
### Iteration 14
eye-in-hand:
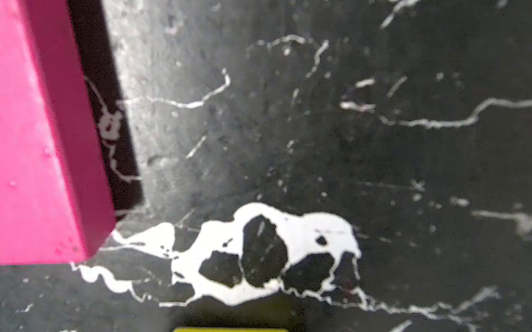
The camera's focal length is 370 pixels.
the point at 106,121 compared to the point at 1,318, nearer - the point at 106,121
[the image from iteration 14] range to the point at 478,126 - 74 millimeters

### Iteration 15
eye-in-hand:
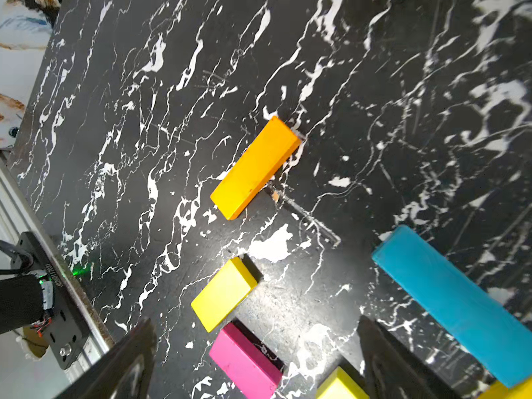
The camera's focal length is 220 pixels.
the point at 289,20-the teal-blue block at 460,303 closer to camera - the teal-blue block at 460,303

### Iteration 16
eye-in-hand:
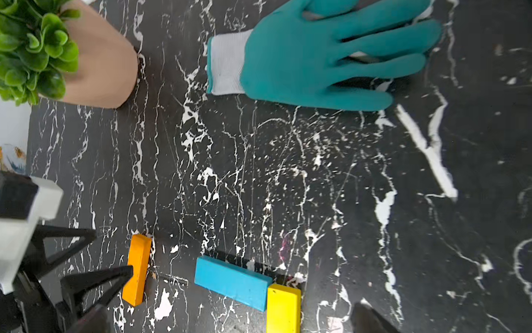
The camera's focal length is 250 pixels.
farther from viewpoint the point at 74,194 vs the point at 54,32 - the point at 74,194
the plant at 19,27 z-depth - 224 millimeters
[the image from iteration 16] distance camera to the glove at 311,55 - 246 millimeters
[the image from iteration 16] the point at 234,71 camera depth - 298 millimeters
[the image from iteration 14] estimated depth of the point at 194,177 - 80 millimeters
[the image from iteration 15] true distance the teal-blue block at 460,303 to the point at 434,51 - 151 millimeters
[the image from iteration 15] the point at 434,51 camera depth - 155 millimeters
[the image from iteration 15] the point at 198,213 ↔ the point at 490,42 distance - 245 millimeters
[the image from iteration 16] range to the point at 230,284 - 264 millimeters
